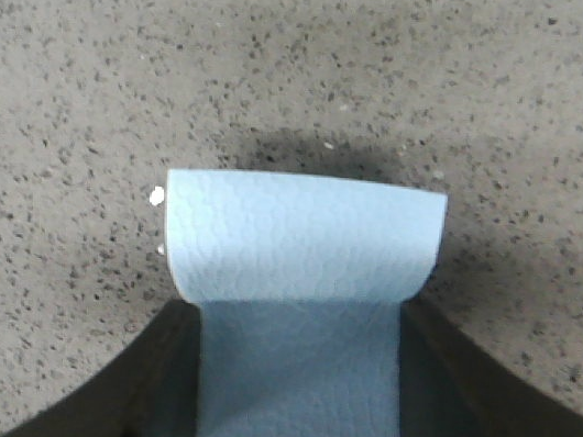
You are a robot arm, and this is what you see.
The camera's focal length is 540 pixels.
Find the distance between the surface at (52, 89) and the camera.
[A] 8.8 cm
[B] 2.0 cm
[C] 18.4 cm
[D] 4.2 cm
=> C
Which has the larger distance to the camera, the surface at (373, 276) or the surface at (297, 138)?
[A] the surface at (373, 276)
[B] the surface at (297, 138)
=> B
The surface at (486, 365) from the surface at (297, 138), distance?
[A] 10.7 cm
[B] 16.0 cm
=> A
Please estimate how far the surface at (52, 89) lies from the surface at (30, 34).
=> 2.1 cm
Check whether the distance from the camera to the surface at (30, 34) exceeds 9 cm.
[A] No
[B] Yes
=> B
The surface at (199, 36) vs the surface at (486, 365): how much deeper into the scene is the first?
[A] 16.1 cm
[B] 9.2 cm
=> B
